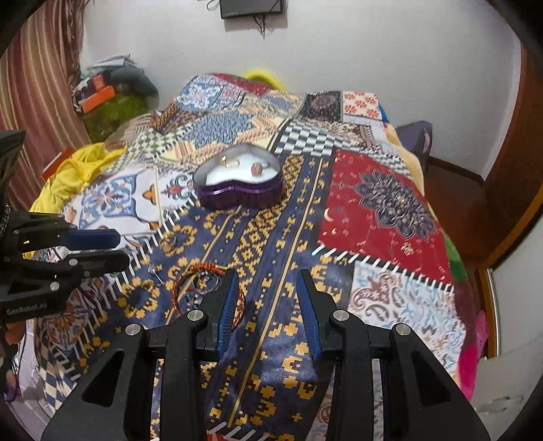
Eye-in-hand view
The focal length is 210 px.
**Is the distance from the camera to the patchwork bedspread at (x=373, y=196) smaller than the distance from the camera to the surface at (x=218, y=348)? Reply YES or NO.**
NO.

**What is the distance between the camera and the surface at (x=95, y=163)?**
528 mm.

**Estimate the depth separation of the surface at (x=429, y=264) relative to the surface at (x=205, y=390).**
55 mm.

